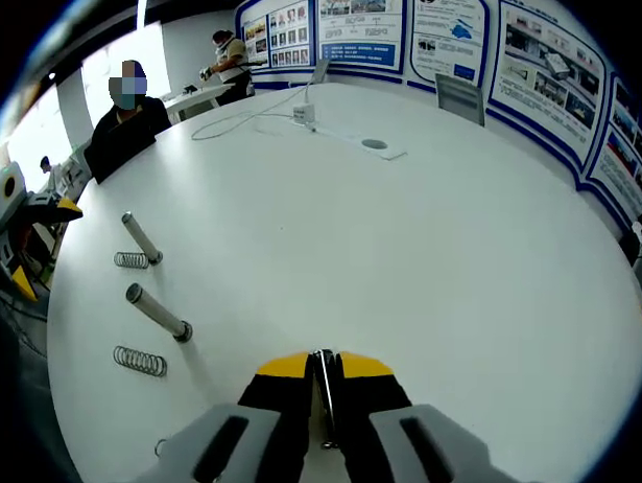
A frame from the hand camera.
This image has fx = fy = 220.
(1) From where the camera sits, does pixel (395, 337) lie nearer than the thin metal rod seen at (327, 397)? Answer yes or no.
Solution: no
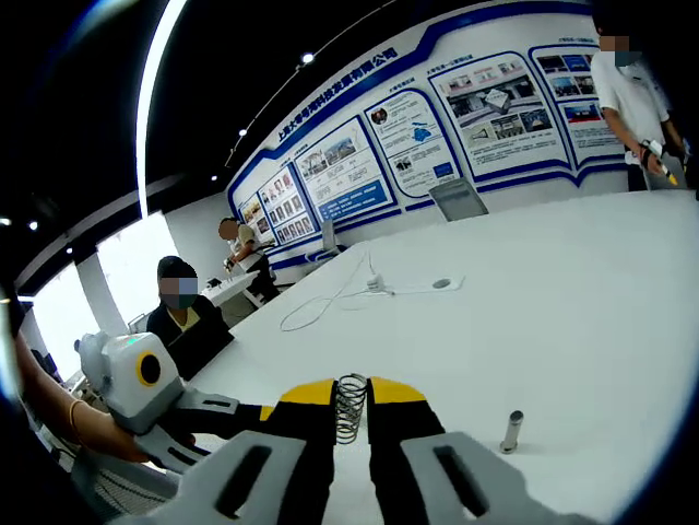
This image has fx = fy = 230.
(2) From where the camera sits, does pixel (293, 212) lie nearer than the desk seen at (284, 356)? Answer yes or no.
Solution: no
